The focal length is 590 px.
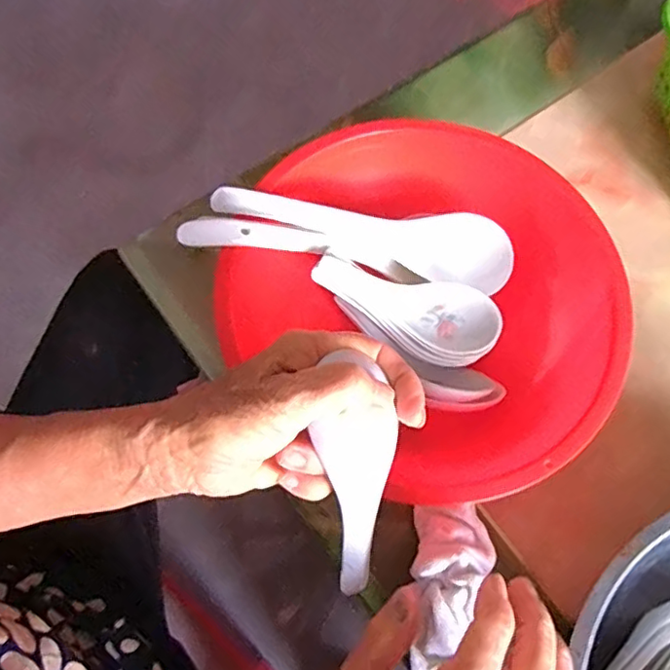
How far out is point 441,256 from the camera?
420 mm

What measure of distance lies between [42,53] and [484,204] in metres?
1.186

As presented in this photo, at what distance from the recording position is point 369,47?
1288 millimetres

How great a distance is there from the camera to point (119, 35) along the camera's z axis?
1236 mm

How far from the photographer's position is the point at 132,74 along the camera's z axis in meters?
1.278

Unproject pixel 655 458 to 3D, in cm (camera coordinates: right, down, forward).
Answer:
(22.7, 8.7, 41.7)

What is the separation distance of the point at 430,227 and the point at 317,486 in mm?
212

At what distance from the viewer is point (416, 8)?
1.298 meters

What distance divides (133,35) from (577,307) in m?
1.200

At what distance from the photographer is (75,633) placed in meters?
0.391

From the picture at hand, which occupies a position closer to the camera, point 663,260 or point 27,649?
point 27,649

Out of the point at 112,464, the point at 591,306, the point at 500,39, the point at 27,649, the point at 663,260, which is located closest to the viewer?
the point at 112,464

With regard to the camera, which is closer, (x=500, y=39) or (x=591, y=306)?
(x=591, y=306)

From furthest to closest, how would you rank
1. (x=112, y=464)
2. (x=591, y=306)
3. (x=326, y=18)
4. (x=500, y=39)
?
(x=326, y=18), (x=500, y=39), (x=591, y=306), (x=112, y=464)

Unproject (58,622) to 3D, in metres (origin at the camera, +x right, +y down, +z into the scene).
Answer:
(-0.182, 0.190, 0.390)

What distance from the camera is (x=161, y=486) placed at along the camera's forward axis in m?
0.274

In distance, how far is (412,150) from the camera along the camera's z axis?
0.408m

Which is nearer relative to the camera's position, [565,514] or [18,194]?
[565,514]

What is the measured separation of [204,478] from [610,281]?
27.4cm

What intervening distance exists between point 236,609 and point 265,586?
50 mm

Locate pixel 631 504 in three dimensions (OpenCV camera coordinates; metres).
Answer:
(0.204, 0.117, 0.406)

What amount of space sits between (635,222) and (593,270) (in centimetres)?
12.9

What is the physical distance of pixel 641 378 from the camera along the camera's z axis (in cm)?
43.4
